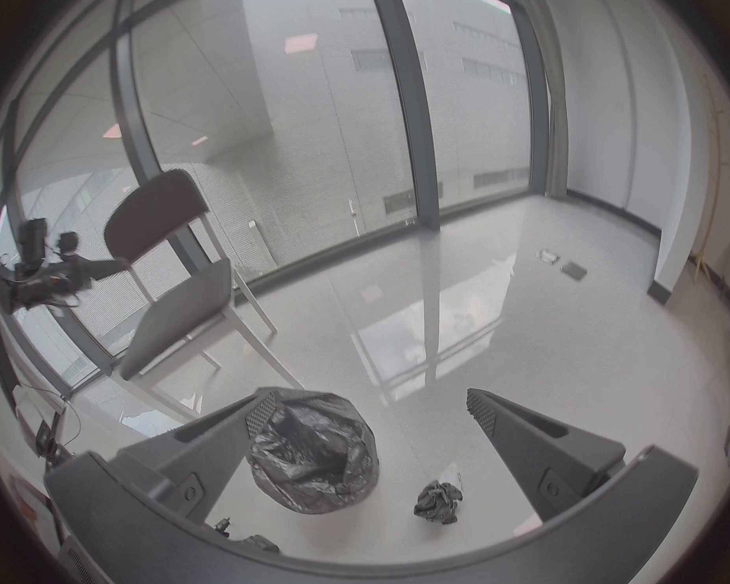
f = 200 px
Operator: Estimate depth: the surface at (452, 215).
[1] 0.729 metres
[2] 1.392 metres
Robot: 2
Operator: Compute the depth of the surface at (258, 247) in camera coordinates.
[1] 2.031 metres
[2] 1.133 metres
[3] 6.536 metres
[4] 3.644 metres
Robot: 2
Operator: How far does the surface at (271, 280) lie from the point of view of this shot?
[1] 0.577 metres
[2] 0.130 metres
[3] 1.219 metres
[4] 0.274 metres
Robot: 3
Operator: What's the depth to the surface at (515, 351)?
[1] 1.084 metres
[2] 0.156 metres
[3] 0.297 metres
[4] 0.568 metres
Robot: 4
